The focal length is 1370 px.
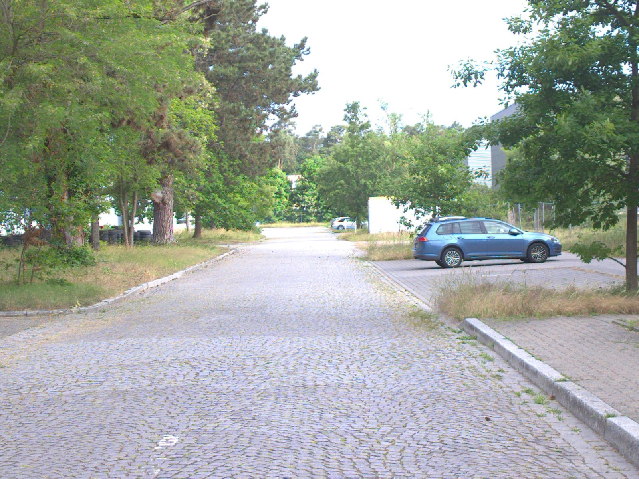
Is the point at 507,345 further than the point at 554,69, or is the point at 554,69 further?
the point at 554,69

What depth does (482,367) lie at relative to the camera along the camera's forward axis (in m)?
14.3

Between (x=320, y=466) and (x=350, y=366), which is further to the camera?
(x=350, y=366)

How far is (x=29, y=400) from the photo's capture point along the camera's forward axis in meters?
12.0

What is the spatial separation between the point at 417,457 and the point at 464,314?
11928 millimetres

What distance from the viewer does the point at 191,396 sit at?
11813 millimetres

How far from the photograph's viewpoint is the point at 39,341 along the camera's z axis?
18.9 metres

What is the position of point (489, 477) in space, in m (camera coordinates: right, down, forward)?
(1.03, 1.44, 8.32)

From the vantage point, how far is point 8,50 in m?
22.0

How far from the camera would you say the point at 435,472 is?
27.9ft

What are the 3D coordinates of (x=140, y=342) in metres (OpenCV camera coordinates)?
(-2.23, 1.28, 17.06)

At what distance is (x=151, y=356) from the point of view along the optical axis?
15.4 metres

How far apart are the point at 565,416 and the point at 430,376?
255cm

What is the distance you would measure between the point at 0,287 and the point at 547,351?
16763mm

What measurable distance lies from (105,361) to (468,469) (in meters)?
7.13

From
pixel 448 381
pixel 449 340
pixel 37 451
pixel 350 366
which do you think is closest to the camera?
pixel 37 451

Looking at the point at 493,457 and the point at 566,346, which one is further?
the point at 566,346

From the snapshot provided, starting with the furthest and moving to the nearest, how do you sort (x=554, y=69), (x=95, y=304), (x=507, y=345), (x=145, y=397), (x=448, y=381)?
(x=95, y=304) > (x=554, y=69) > (x=507, y=345) > (x=448, y=381) > (x=145, y=397)

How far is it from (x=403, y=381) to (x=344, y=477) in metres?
4.92

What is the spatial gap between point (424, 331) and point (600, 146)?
348 centimetres

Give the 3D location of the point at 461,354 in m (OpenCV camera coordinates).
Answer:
(1.61, 1.29, 15.47)

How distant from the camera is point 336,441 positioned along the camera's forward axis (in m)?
9.40

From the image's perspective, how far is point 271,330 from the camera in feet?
61.3
